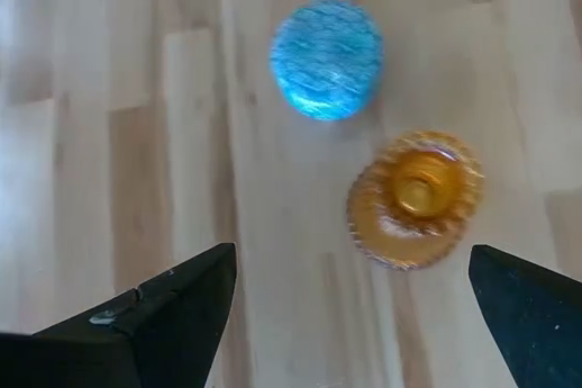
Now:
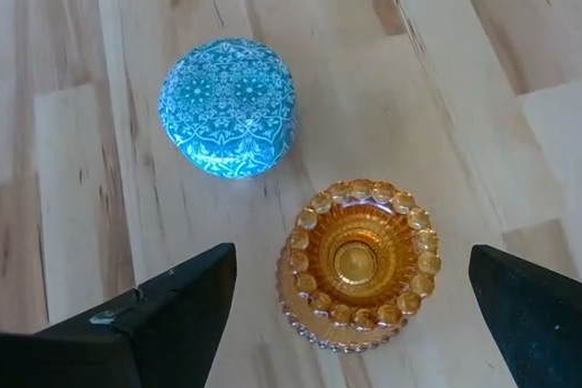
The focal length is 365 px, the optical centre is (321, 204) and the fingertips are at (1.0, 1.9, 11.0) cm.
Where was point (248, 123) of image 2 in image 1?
[343, 76]
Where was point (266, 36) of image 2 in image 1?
[365, 0]
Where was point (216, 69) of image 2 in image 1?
[320, 27]
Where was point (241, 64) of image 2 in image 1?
[341, 25]
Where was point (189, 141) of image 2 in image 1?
[294, 86]
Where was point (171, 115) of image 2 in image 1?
[281, 63]
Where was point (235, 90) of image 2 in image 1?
[335, 47]
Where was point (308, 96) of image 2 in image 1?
[394, 54]
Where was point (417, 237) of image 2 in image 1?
[468, 178]
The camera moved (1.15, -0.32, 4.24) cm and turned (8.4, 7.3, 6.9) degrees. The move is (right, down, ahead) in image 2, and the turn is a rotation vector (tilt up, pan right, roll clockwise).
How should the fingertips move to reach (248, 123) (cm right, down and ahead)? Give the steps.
In image 1: (343, 76)
Lens distortion: small
Without the rotation = (343, 76) rotated by (-8.4, -7.3, -6.9) degrees = (285, 134)
Parallax in x = 285 − 248 = 37 px
Pixels from centre = 285 − 321 = -36 px
Depth = (focal length × move right − pixels from centre × move ahead) ÷ parallax = (365 × 1.15 − (-36) × 4.24) ÷ 37 = (419.75 − (-152.64)) ÷ 37 = 572.39 ÷ 37 = 15.5 cm
Right of the camera = (x − centre x) × depth ÷ focal length = (248 − 321) × 15.5 ÷ 365 = -3.1 cm
Down from the camera = (y − centre y) × depth ÷ focal length = (123 − 204) × 15.5 ÷ 365 = -3.4 cm
Offset = (right, down, depth) − fingertips = (-3.1, -3.4, 15.5) − (1.0, 1.9, 11.0) = (-4.1, -5.3, 4.5) cm
Would the fingertips close on that exact spot? no
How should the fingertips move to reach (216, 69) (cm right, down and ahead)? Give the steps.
In image 1: (320, 27)
Lens distortion: small
Without the rotation = (320, 27) rotated by (-8.4, -7.3, -6.9) degrees = (257, 91)
Parallax in x = 257 − 216 = 41 px
Pixels from centre = 257 − 321 = -64 px
Depth = (focal length × move right − pixels from centre × move ahead) ÷ parallax = (365 × 1.15 − (-64) × 4.24) ÷ 41 = (419.75 − (-271.36)) ÷ 41 = 691.11 ÷ 41 = 16.9 cm
Right of the camera = (x − centre x) × depth ÷ focal length = (216 − 321) × 16.9 ÷ 365 = -4.9 cm
Down from the camera = (y − centre y) × depth ÷ focal length = (69 − 204) × 16.9 ÷ 365 = -6.3 cm
Offset = (right, down, depth) − fingertips = (-4.9, -6.3, 16.9) − (1.0, 1.9, 11.0) = (-5.9, -8.2, 5.9) cm
Would the fingertips close on that exact spot? no
